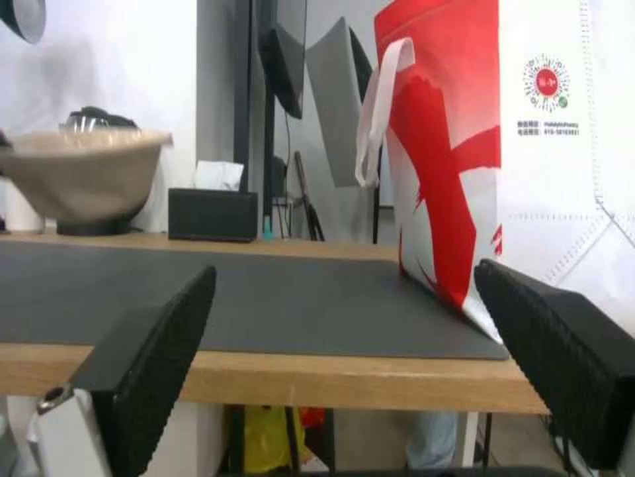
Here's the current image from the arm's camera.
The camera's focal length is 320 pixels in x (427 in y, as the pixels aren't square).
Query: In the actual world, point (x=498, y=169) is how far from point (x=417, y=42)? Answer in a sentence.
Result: The actual distance between point (x=498, y=169) and point (x=417, y=42) is close to 0.139 metres.
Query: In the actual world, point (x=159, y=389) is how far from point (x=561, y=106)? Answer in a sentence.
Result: The actual distance between point (x=159, y=389) and point (x=561, y=106) is close to 0.379 metres.
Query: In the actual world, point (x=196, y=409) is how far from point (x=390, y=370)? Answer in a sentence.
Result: The actual distance between point (x=196, y=409) and point (x=390, y=370) is close to 0.813 metres.
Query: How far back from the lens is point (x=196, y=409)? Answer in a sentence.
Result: Seen from the camera, point (x=196, y=409) lies at a depth of 0.905 metres.
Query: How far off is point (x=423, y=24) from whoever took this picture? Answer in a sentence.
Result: The camera is separated from point (x=423, y=24) by 0.349 metres.
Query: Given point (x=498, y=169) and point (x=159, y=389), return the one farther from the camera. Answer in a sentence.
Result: Comparing point (x=159, y=389) and point (x=498, y=169), the more distant object is point (x=498, y=169).
